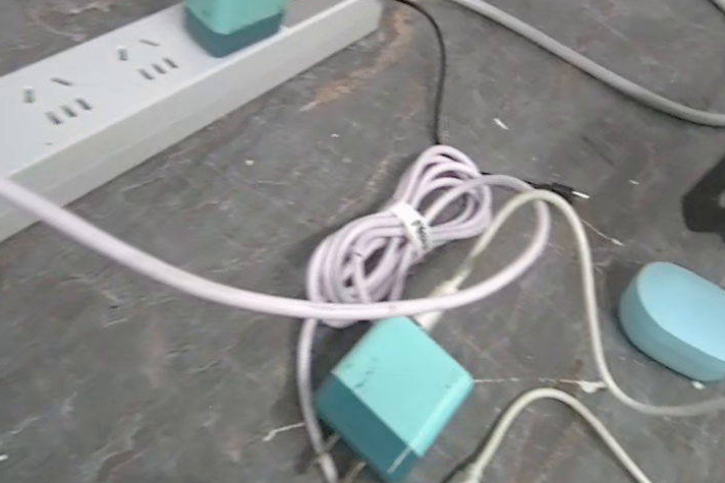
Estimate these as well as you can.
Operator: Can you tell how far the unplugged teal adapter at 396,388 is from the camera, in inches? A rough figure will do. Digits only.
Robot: 9
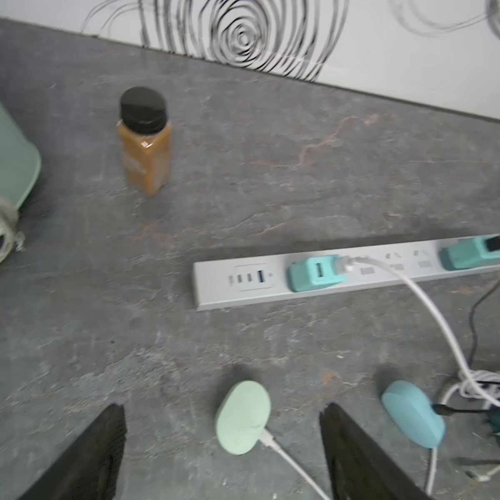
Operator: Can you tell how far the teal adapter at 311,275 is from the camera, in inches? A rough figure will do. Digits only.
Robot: 10
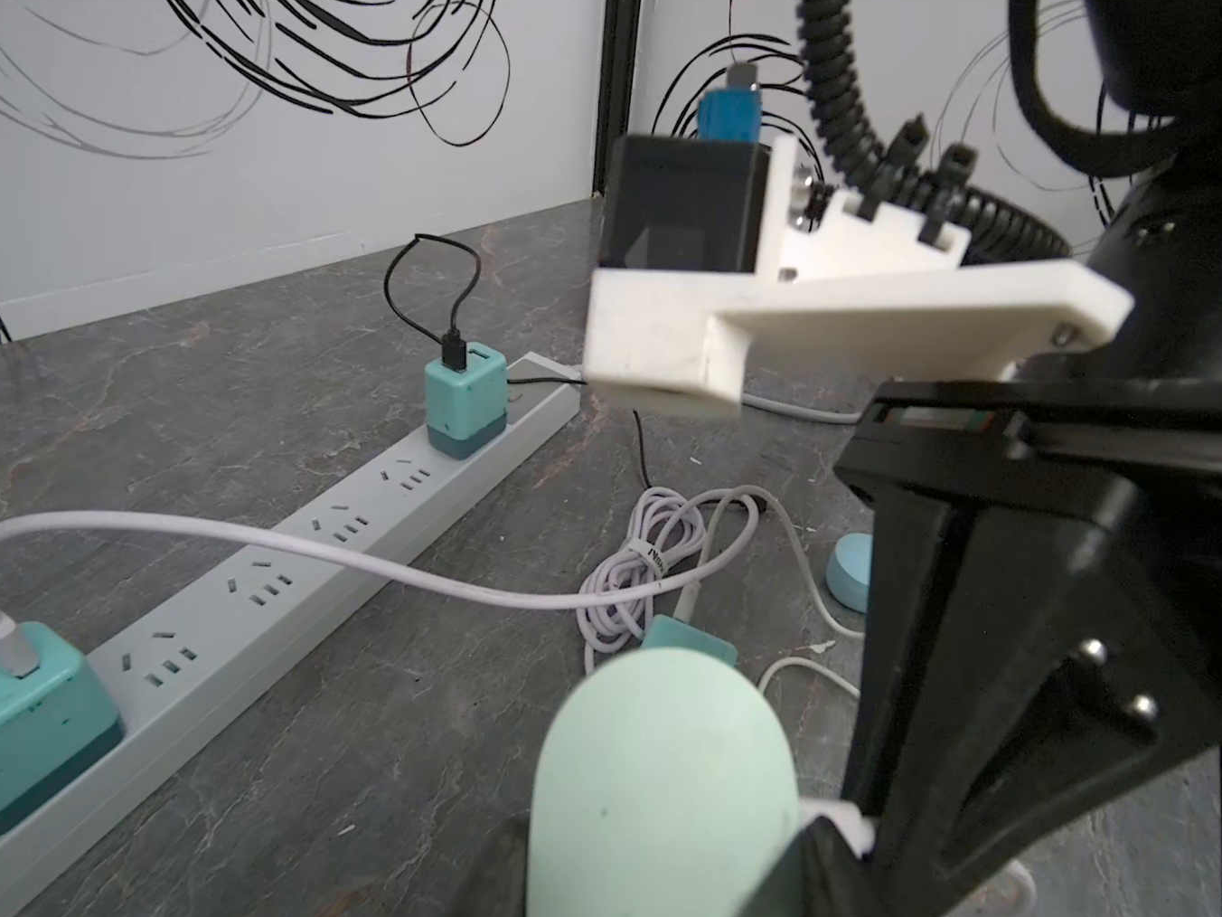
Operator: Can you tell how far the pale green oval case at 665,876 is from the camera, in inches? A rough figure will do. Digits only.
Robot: 3
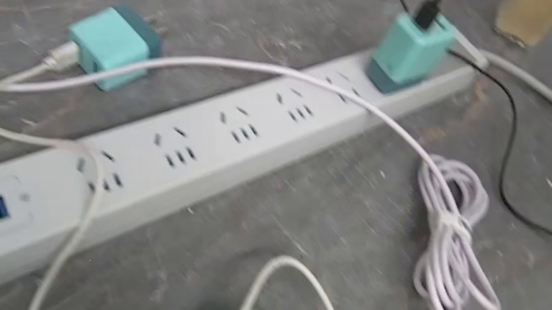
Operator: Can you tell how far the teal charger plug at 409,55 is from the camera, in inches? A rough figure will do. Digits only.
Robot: 12
